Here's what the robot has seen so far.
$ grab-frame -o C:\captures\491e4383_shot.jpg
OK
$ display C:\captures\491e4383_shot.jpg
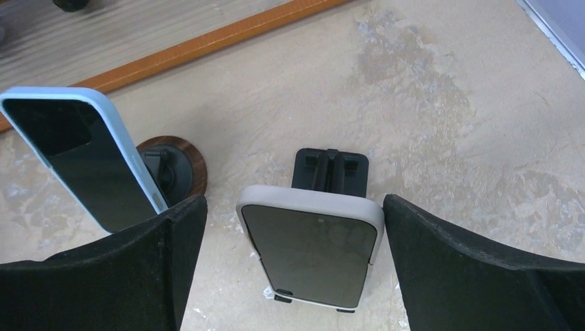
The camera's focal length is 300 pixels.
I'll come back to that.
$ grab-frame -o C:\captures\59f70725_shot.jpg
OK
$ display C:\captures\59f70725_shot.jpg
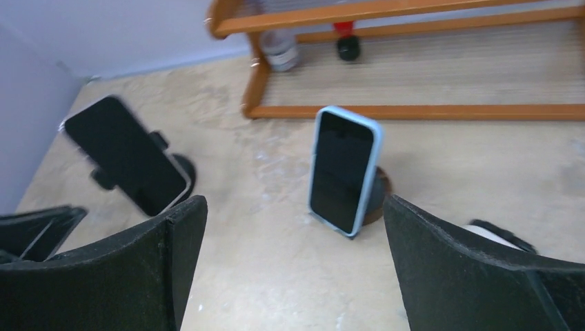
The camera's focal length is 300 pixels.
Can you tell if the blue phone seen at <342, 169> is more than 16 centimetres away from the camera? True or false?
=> True
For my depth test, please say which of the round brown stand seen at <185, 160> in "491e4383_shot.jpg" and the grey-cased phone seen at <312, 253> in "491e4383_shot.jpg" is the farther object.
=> The round brown stand
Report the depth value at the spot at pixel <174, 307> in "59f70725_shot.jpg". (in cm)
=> 11 centimetres
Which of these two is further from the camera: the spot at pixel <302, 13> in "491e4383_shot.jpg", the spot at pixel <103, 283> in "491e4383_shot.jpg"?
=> The spot at pixel <302, 13> in "491e4383_shot.jpg"
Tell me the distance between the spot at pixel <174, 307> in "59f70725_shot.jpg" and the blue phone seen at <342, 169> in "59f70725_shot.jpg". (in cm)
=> 24 centimetres
